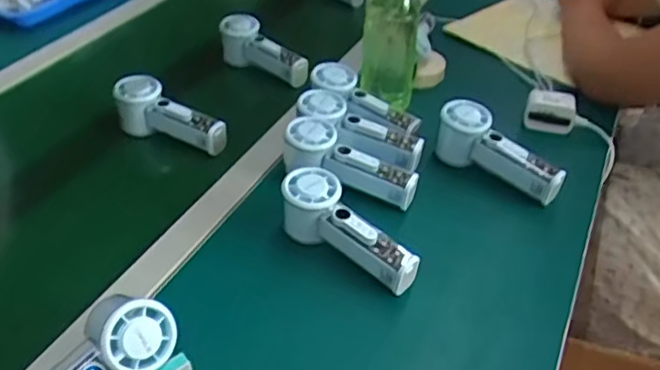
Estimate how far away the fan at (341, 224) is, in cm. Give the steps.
Edges: (284, 177), (403, 293)
Real size ≈ 16.2 cm
Size in the image = sqrt((403 - 284)^2 + (293 - 177)^2) = 166 px
Focal length ≈ 620 px
Depth = focal length * real size / size in the image = 620 * 16.2 / 166 = 60.5 cm
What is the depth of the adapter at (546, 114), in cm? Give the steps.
Edges: (523, 112), (576, 112)
Real size ≈ 6.6 cm
Size in the image = 576 - 523 = 53 px
Depth = focal length * real size / size in the image = 620 * 6.6 / 53 = 77.2 cm
